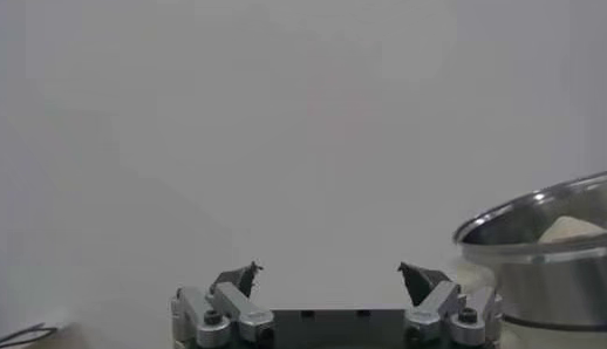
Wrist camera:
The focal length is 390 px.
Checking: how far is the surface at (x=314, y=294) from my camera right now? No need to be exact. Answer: 71 cm
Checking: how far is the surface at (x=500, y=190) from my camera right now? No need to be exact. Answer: 71 cm
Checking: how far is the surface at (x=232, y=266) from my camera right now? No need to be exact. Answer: 71 cm
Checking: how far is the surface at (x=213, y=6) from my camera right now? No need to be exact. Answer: 71 cm
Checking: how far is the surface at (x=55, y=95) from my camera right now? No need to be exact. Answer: 72 cm
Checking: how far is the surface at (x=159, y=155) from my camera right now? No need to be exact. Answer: 71 cm
